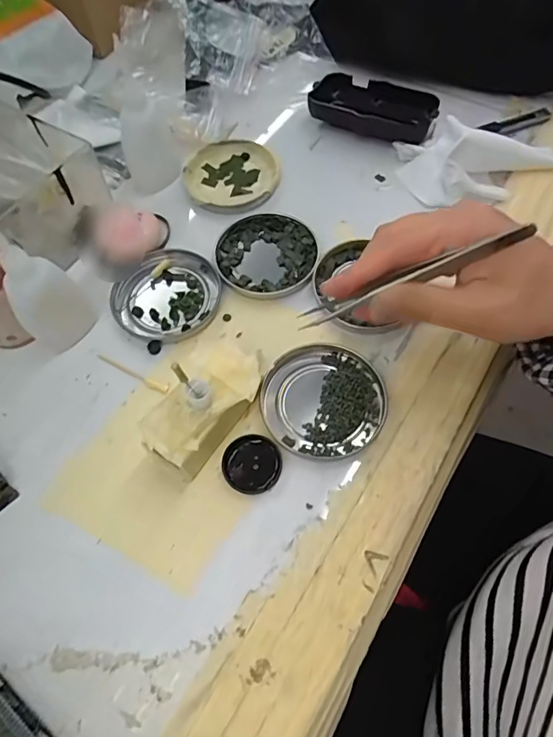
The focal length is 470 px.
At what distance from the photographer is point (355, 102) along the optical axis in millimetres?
438

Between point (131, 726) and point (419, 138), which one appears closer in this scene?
point (131, 726)

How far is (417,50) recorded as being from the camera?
43.4 centimetres

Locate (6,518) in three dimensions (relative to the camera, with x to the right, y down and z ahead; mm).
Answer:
(-162, 90, 281)

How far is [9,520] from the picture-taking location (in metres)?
0.281

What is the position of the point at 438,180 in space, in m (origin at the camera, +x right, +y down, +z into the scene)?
(0.129, -0.149, 0.372)

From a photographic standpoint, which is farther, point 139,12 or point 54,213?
point 139,12

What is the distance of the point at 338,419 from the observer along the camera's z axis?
297 millimetres

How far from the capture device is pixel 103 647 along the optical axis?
25.0cm

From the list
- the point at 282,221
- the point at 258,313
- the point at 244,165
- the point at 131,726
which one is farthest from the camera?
the point at 244,165

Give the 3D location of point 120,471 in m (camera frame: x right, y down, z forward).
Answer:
(-0.096, 0.064, 0.290)

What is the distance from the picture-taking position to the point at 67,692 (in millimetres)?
241

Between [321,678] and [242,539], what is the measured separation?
80 millimetres

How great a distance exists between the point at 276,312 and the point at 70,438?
6.39 inches

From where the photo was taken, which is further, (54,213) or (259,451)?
(54,213)

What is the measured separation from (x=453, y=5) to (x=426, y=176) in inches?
5.87

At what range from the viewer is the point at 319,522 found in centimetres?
27.4

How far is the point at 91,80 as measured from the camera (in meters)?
0.472

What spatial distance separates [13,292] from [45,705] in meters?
0.226

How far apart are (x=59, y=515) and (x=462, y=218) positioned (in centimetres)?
27.9

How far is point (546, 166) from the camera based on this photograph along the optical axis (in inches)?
15.09

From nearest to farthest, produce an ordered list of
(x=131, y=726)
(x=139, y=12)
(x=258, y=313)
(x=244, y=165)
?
(x=131, y=726) < (x=258, y=313) < (x=244, y=165) < (x=139, y=12)

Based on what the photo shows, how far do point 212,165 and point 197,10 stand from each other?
17.9 cm
